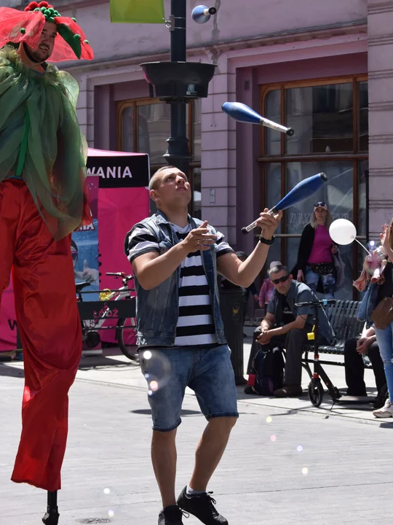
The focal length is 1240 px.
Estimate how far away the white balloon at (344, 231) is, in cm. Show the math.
Edge pixels: (328, 231), (356, 231)
Physical span ≈ 20.2 cm
Span in the image = 356 − 328 = 28 px
Distance = focal length × physical span / span in the image = 1240 × 20.2 / 28 = 894.6 cm
